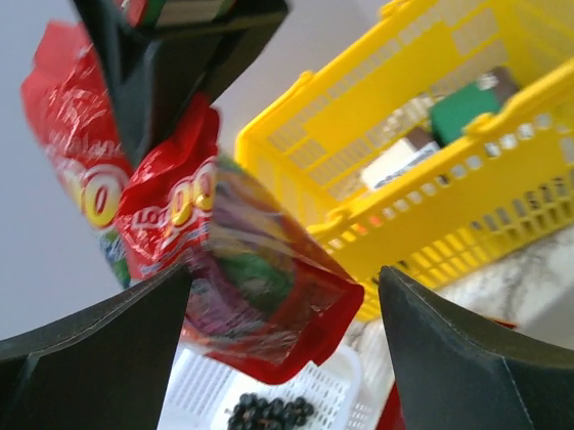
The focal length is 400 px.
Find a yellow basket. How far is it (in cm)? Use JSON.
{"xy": [532, 167], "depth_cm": 38.8}
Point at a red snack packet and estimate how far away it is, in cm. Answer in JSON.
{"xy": [273, 305], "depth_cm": 16.6}
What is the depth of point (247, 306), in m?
0.159
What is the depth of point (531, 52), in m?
0.547
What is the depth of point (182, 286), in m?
0.142
